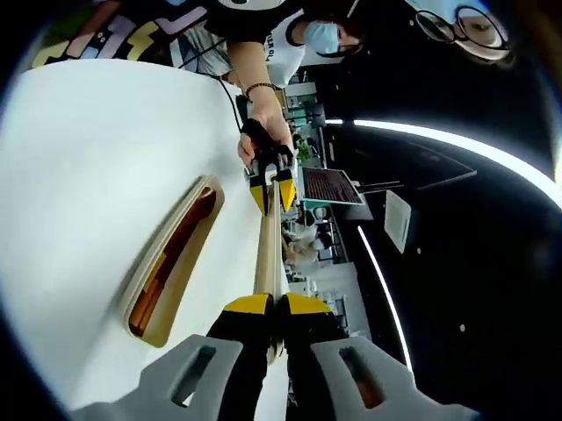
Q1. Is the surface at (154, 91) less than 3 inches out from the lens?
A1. No

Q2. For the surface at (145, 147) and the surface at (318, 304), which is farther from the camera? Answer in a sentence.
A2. I think the surface at (145, 147).

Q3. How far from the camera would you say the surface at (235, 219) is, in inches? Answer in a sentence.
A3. It's 15.4 inches away.

